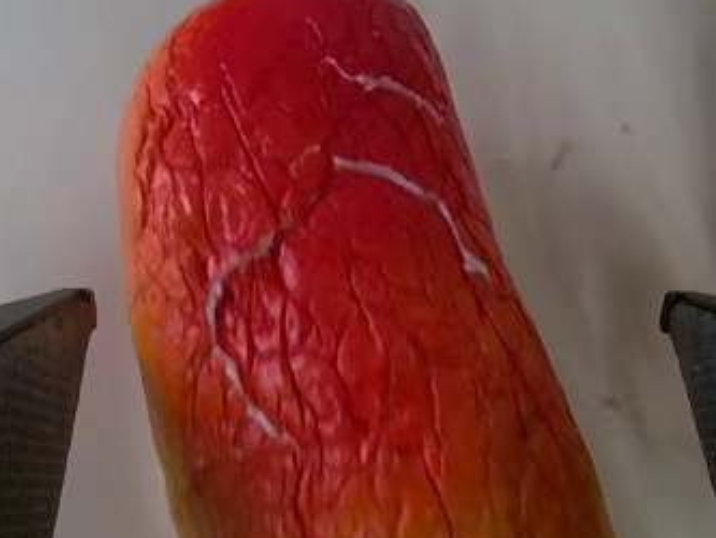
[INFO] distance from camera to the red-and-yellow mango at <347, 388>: 83 millimetres
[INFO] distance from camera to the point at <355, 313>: 85 millimetres
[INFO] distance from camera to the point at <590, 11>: 157 millimetres
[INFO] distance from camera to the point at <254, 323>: 87 millimetres
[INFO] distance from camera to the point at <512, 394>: 85 millimetres
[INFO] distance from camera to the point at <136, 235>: 98 millimetres
